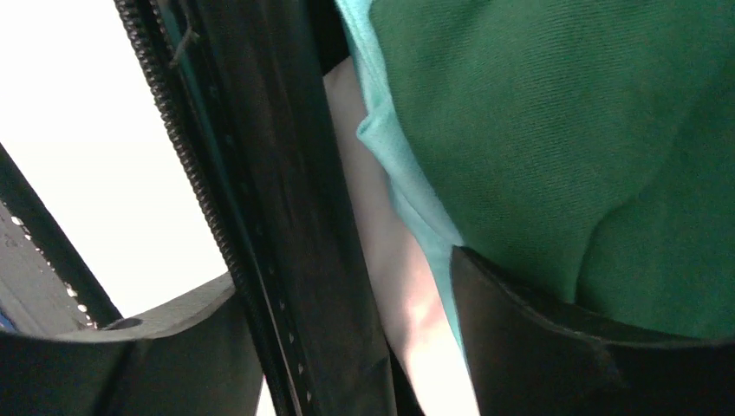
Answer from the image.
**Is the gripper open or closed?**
The gripper is open, with its two fingers spread apart.

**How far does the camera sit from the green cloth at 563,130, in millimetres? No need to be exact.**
The green cloth at 563,130 sits about 105 millimeters away.

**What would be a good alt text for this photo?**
A close-up of green fabric with a teal edge beside a black stitched strip, with two dark gripper fingers at the bottom.

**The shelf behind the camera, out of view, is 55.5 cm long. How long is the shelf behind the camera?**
The shelf behind the camera is 55.5 cm long.

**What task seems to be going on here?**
The gripper seems to be handling cloth items, perhaps packing them into or taking them out of a black-edged case, though the photo doesn't make this certain.

